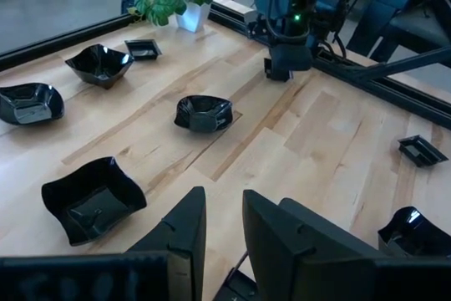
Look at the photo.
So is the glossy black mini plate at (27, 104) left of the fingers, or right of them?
left

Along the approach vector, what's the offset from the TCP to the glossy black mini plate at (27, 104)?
~28.0 centimetres

